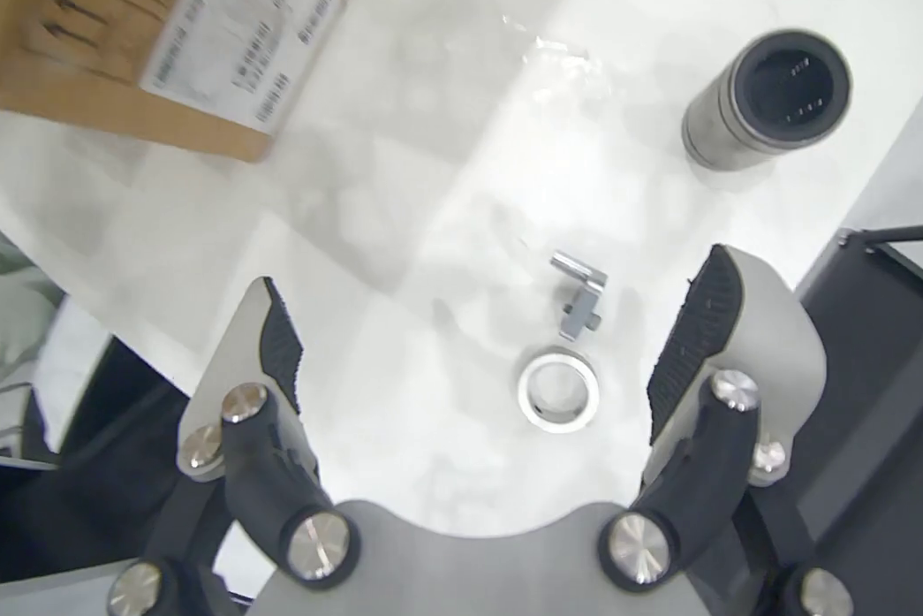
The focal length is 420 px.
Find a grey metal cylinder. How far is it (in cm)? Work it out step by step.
Location: (782, 96)
Edge pixels: (745, 47), (783, 153)
Size in the image = √((783 - 745)² + (153 - 47)²) = 113 px
True size ≈ 4.8 cm
Distance = focal length · true size / size in the image = 420 · 4.8 / 113 = 17.8 cm
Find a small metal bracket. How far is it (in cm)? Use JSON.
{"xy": [581, 316], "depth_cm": 23.9}
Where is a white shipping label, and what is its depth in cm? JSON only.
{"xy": [248, 21], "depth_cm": 21.9}
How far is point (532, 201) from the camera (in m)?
0.262
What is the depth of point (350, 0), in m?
0.272
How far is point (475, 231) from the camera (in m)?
0.268
